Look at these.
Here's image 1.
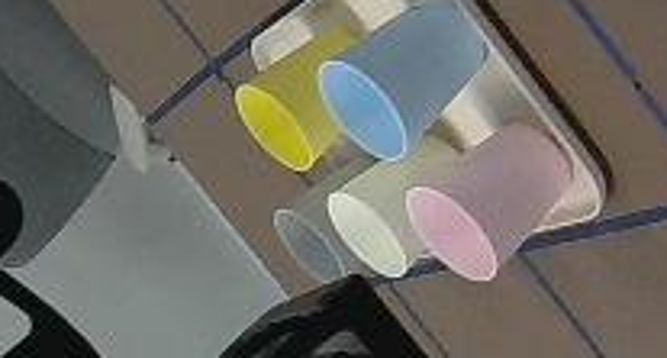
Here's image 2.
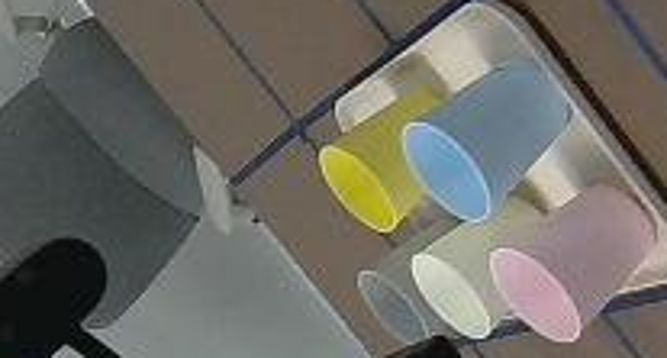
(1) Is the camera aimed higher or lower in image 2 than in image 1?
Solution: higher
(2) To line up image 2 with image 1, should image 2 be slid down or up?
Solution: up
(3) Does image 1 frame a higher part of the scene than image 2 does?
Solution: no
